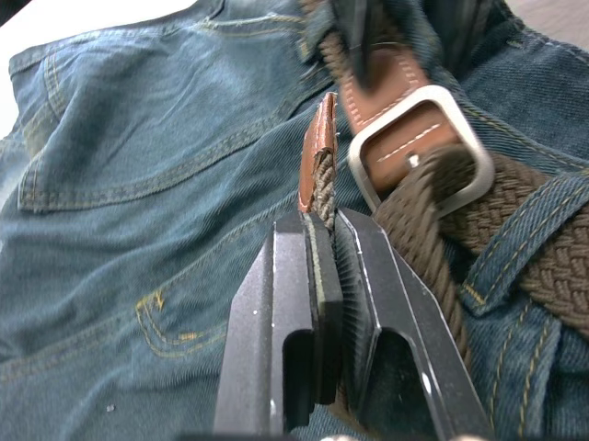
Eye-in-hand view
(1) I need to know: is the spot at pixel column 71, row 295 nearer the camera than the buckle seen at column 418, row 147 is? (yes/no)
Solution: No.
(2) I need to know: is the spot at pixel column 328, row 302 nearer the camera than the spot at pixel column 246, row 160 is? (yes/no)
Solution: Yes.
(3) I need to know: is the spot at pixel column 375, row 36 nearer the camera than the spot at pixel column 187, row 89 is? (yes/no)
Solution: Yes.
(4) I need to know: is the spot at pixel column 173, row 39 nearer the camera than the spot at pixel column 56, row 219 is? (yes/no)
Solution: No.
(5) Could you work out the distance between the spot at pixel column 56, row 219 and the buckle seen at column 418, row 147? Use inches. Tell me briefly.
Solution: Around 7 inches.
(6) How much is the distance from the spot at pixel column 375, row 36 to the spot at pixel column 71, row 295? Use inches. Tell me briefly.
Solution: 7 inches
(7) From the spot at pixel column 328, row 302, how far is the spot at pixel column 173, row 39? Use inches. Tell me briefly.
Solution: Roughly 8 inches.
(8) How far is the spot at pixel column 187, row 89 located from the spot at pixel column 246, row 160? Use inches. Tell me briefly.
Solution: About 3 inches.
